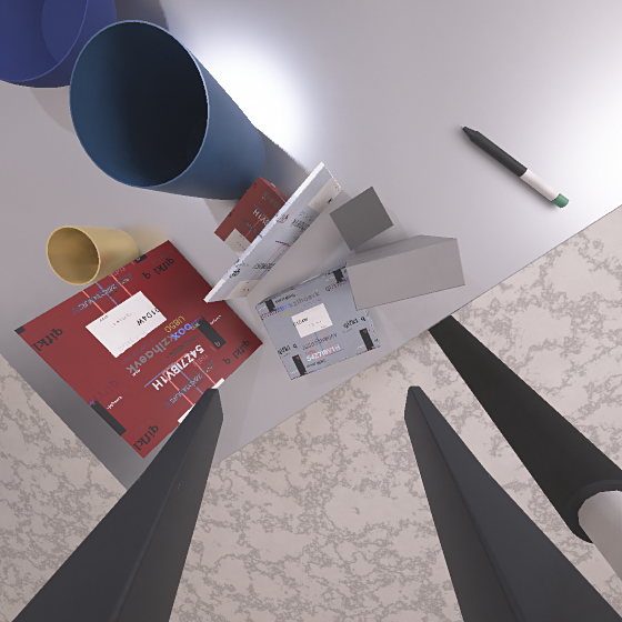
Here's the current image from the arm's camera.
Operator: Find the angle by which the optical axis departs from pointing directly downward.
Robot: About 16°.
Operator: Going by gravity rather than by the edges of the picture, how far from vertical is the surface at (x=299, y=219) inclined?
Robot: About 10°.
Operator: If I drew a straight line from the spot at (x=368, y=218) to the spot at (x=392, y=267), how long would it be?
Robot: About 0.088 m.
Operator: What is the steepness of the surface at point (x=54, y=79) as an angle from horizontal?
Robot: About 79°.
